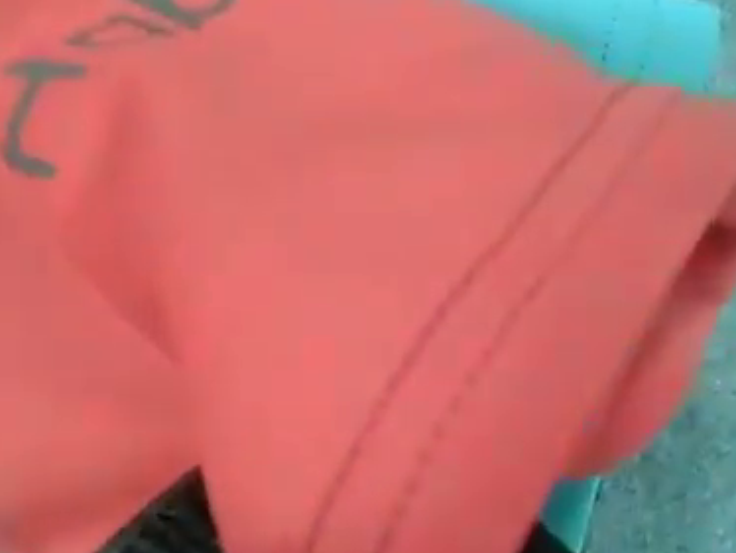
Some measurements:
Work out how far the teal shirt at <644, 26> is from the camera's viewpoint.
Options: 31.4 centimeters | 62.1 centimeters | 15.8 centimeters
15.8 centimeters
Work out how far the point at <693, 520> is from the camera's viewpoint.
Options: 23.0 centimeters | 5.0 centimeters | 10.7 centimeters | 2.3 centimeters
23.0 centimeters
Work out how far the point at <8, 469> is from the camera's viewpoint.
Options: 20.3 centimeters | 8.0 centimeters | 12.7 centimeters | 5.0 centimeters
12.7 centimeters
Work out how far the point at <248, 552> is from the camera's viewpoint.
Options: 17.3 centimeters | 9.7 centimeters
9.7 centimeters
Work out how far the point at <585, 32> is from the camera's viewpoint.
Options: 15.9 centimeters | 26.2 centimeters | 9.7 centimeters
15.9 centimeters
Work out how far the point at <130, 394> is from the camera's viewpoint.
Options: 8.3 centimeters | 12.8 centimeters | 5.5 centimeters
12.8 centimeters
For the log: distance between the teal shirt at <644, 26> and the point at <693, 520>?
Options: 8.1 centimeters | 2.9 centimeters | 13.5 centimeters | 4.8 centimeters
13.5 centimeters
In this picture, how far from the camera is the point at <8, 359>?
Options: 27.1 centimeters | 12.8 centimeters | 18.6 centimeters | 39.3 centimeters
12.8 centimeters
